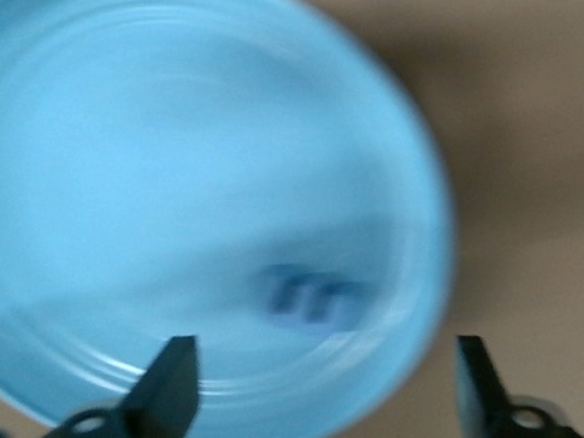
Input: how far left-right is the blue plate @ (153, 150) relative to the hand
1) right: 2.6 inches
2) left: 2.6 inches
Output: 2)
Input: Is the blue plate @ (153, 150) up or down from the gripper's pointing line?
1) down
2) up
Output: 2)
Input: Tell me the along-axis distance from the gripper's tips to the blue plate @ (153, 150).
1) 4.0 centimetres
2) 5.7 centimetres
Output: 1)
